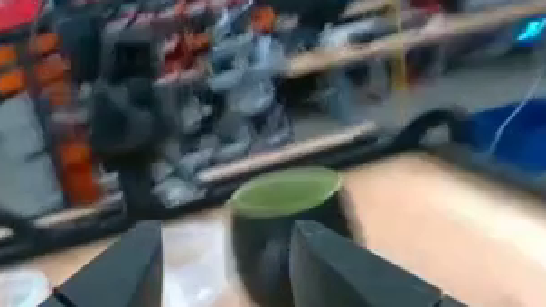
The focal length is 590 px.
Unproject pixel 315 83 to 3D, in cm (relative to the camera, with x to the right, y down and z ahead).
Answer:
(17.2, -30.5, 263.4)

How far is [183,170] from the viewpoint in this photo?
79.7 cm

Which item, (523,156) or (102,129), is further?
(523,156)

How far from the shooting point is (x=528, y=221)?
569 mm

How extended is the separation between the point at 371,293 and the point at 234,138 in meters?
2.293

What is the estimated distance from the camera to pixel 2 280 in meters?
0.538

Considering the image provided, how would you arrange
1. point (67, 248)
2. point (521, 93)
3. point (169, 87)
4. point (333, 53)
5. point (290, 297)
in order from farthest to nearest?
point (521, 93), point (333, 53), point (67, 248), point (169, 87), point (290, 297)

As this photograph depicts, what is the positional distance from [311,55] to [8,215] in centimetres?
183.9

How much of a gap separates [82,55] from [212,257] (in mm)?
268

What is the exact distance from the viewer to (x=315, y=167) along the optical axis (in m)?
0.796

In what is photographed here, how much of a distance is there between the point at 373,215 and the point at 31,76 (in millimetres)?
2121

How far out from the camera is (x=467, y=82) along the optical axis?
4336 mm

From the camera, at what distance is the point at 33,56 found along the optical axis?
93.81 inches

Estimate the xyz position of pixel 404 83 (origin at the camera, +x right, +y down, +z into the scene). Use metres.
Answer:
(0.896, -0.494, 4.355)

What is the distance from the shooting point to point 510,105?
121.70 inches

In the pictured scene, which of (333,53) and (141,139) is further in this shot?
(333,53)

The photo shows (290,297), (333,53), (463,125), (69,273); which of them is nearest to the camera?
(290,297)

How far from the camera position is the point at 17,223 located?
70.6cm

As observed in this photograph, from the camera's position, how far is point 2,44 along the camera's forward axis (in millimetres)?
2390

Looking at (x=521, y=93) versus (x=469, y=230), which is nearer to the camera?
(x=469, y=230)

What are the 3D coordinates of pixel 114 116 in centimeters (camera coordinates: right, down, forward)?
(-15.5, -3.6, 55.7)

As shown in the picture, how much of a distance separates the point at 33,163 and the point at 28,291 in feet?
7.599

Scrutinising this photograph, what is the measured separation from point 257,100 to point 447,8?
95.4 centimetres
